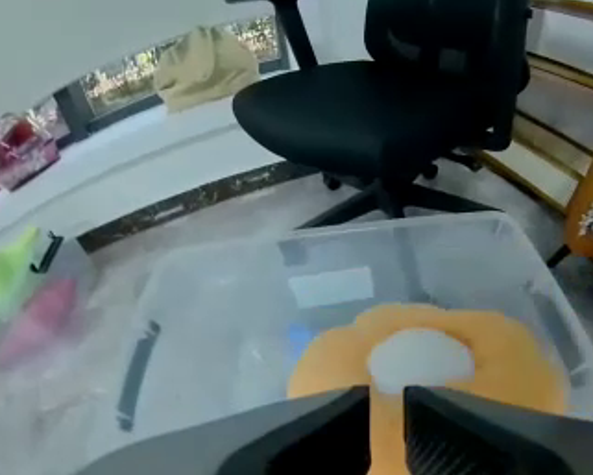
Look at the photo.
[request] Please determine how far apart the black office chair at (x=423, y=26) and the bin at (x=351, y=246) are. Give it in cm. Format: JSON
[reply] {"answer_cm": 56.1}
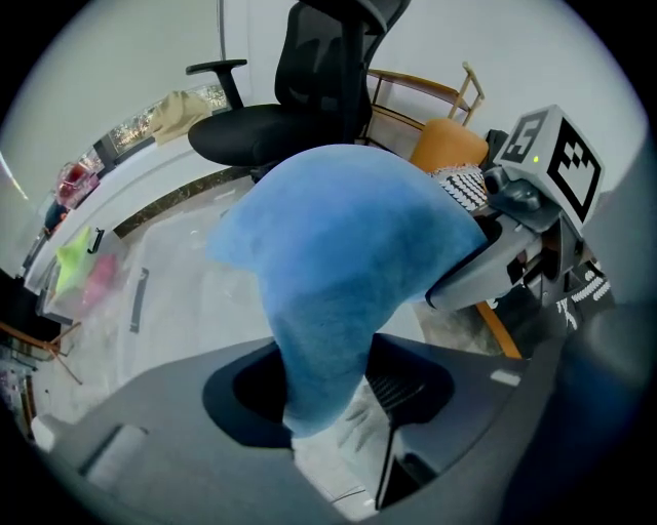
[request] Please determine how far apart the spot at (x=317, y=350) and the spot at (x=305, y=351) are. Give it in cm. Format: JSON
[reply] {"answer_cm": 0.6}
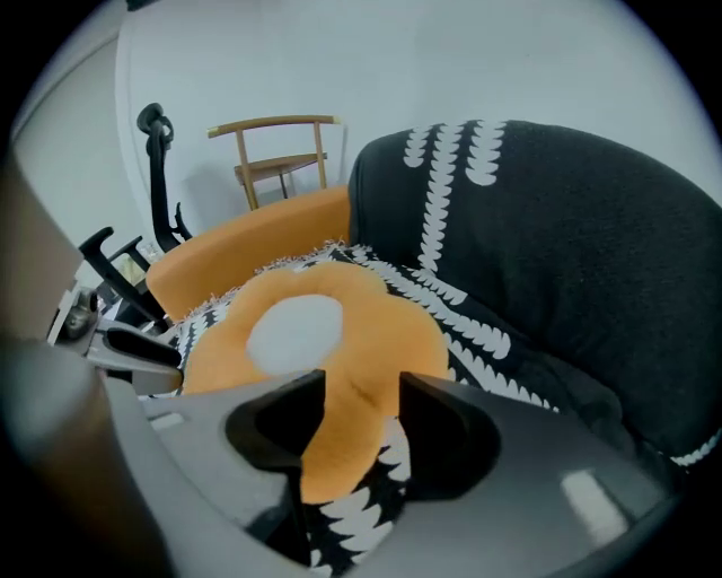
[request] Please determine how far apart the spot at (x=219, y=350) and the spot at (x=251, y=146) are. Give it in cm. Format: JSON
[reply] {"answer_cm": 120.5}
